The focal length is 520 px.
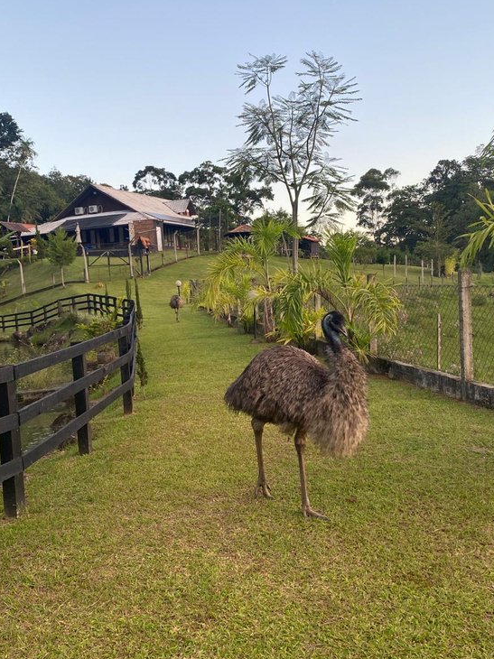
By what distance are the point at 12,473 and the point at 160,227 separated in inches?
1629

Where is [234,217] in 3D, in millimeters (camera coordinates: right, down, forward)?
(-1276, -11318, 52559)

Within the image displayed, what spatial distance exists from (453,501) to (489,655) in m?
1.70

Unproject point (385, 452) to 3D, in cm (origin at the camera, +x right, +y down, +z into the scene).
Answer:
(137, 122, 521)

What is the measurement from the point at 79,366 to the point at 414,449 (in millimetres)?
3464

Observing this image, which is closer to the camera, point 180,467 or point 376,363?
point 180,467

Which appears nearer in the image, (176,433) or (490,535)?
(490,535)

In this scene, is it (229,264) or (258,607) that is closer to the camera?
(258,607)

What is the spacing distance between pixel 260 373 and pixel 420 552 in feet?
5.44

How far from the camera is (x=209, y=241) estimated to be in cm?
4897

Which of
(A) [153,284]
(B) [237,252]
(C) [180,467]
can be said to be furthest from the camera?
(A) [153,284]

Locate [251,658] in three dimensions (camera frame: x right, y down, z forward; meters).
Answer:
(0.02, 1.54, 2.44)

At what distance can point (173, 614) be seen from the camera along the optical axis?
109 inches

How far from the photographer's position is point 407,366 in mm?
8399

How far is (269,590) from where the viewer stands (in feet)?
9.73

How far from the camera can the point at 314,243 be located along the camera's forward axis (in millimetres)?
47424

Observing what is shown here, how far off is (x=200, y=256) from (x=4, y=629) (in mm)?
41759

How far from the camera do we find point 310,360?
13.8 feet

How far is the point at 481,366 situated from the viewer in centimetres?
982

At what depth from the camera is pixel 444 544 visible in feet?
11.2

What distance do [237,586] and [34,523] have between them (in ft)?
5.79

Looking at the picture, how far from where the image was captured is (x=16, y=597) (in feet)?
9.75

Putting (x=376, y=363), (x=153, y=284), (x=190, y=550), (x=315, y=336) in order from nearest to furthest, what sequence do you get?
(x=190, y=550) → (x=376, y=363) → (x=315, y=336) → (x=153, y=284)
